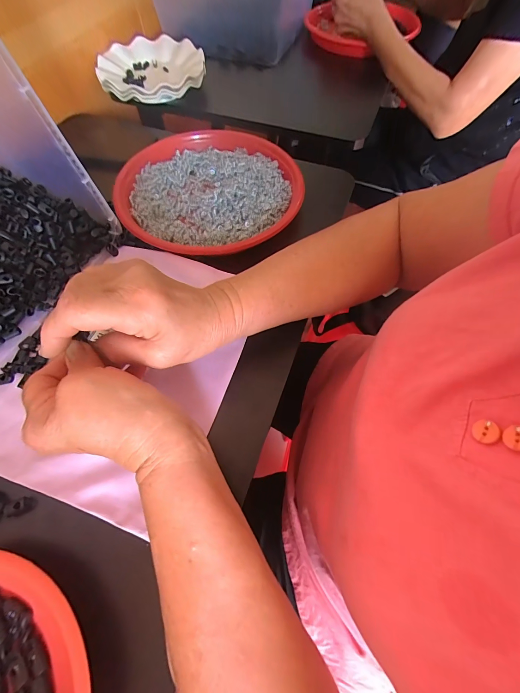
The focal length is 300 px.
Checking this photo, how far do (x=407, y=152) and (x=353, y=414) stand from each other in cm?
76.4

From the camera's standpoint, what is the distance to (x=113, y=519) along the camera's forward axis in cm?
22.8

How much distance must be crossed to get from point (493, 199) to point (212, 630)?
1.052 feet

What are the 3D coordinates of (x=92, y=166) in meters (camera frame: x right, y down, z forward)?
(-0.236, -0.253, 0.415)

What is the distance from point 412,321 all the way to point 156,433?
0.20m

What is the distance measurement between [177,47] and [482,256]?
0.67 m

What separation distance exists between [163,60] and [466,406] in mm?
749

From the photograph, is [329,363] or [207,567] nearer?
[207,567]

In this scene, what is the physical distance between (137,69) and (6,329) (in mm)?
546

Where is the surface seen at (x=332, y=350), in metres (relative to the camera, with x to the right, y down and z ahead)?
(0.118, 0.006, 0.482)

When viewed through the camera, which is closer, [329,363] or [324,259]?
[324,259]

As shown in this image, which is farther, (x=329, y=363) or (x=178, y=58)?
(x=178, y=58)

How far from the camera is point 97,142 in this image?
545 millimetres

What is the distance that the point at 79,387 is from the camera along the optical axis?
17.5 centimetres

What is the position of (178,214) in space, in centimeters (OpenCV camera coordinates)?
(-10.6, -17.1, 38.2)

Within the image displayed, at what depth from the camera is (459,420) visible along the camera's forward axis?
165 mm

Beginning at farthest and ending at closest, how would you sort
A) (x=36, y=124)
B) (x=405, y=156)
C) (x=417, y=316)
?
(x=405, y=156) > (x=36, y=124) > (x=417, y=316)

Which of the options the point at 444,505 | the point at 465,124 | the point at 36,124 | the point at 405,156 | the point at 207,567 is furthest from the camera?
the point at 405,156

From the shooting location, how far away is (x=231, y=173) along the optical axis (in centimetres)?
39.9

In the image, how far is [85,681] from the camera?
0.566 feet

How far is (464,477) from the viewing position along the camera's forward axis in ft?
0.48

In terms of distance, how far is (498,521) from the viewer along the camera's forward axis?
0.13 meters

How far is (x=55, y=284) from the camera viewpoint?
1.044 feet
